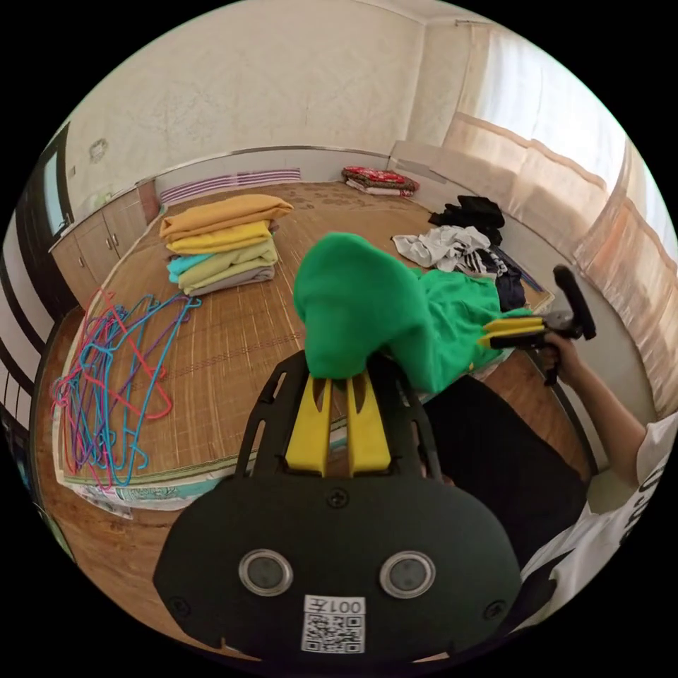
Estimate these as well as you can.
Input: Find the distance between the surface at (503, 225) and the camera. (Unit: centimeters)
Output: 86.4 cm
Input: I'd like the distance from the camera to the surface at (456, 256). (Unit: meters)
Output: 0.682 m
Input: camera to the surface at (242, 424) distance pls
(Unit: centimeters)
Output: 26.2 cm
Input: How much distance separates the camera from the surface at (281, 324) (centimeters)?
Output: 39.0 cm
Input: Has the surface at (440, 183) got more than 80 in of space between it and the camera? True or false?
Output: false
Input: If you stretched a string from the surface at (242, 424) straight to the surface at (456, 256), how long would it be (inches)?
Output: 34.6 in
